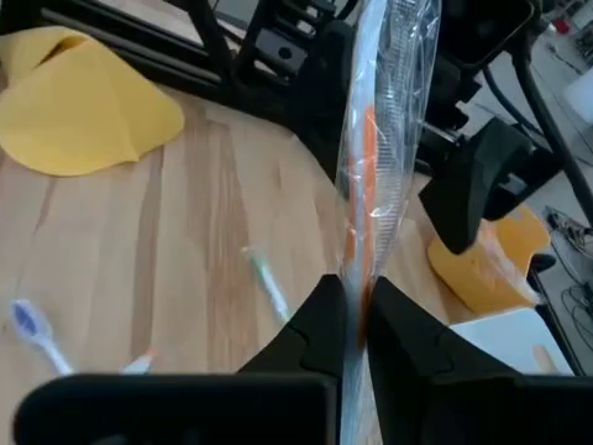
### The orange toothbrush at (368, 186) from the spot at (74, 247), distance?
Estimated: 28.7 cm.

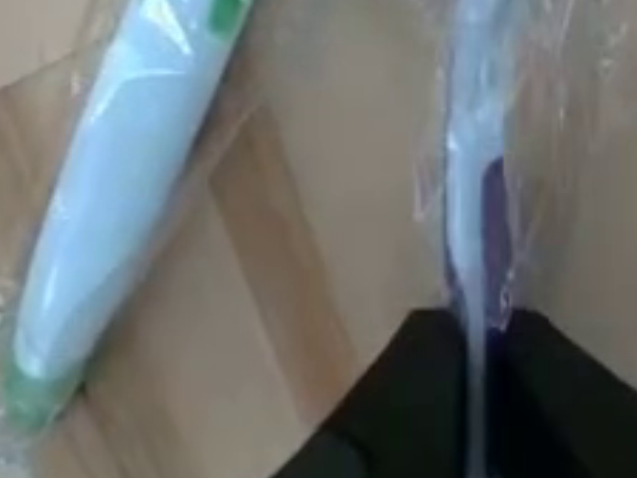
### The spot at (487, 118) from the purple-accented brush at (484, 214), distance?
Estimated: 0.9 cm.

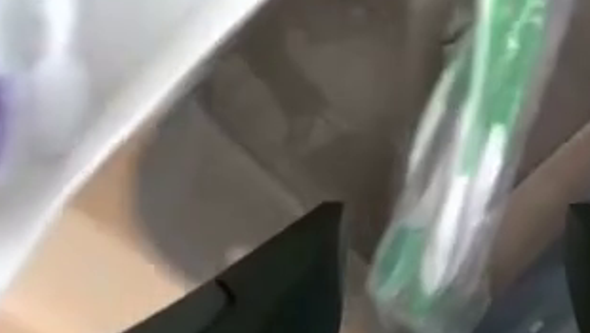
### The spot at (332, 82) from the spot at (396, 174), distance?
Estimated: 4.4 cm.

